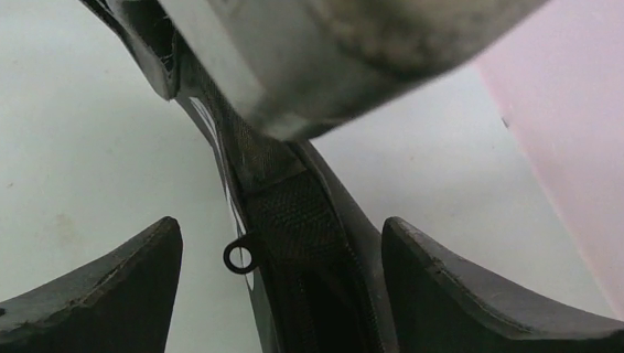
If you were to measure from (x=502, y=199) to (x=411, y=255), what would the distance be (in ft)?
1.504

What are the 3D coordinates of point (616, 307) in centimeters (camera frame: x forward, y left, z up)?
(56.6, -34.9, -15.0)

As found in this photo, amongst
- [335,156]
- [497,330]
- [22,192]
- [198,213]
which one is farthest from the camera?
[335,156]

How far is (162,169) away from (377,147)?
215 millimetres

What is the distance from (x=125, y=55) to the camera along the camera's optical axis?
0.341 m

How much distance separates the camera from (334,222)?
0.136 m

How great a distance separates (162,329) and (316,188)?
0.057 meters

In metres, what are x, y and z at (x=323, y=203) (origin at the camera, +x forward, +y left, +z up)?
(0.135, -0.003, -0.008)

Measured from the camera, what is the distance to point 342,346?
137mm

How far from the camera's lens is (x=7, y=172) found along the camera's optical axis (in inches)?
10.18

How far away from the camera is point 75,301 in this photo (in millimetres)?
81

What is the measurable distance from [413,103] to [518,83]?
0.600ft

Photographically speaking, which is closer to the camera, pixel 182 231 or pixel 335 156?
pixel 182 231

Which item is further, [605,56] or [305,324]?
[605,56]

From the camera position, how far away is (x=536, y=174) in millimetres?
605

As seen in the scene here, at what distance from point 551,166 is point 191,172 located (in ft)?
1.531

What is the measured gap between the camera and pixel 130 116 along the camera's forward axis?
320 mm

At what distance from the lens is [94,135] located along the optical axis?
29.9 cm

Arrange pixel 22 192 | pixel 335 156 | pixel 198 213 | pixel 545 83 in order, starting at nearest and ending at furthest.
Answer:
1. pixel 22 192
2. pixel 198 213
3. pixel 335 156
4. pixel 545 83

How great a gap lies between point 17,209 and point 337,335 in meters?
0.209

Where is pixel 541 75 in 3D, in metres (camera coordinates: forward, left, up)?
(0.599, -0.282, 0.124)

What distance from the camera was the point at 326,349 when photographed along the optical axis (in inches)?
5.39

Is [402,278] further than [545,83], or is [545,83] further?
[545,83]
